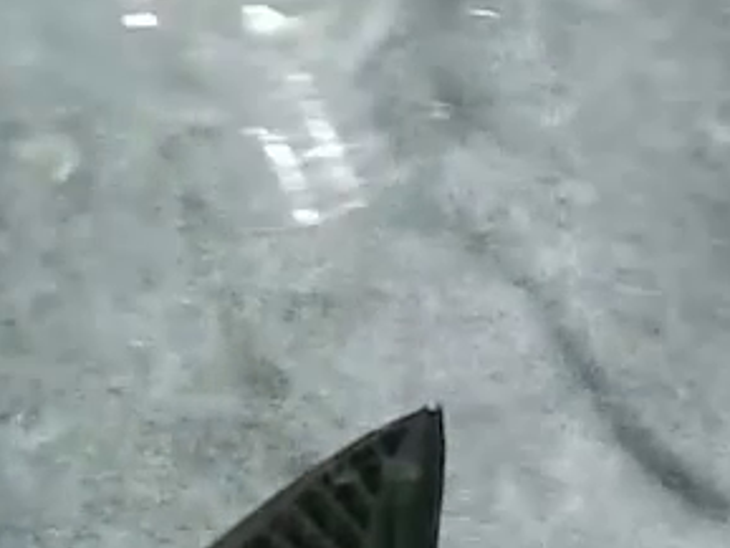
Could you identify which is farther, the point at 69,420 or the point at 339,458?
the point at 69,420

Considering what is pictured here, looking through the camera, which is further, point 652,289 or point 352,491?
point 652,289

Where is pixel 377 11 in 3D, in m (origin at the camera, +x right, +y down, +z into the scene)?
(0.002, -0.037, 0.161)

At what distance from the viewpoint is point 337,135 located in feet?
0.55

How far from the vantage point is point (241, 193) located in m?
0.17

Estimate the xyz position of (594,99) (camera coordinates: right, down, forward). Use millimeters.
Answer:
(32, -25, 158)

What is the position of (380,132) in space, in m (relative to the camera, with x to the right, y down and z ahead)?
(0.002, -0.020, 0.165)

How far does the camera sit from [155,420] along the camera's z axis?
18.5cm

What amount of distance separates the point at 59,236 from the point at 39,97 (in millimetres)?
20

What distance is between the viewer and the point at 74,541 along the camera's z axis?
0.19 metres

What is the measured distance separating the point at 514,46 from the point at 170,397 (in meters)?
0.07

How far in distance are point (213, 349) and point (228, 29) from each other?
48 millimetres

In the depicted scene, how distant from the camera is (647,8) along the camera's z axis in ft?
0.50

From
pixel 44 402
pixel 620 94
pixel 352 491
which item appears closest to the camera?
pixel 352 491

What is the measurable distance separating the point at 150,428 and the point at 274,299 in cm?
2.9

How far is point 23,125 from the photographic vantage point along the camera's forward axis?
175mm

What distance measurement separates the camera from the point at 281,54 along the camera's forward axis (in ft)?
0.54

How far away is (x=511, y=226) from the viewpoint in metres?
0.17

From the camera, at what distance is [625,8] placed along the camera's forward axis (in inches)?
6.07

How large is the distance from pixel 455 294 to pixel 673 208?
0.04 metres

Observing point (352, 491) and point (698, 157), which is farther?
point (698, 157)

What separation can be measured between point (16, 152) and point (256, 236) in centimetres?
3.6

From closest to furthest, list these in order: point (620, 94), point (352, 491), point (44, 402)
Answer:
1. point (352, 491)
2. point (620, 94)
3. point (44, 402)
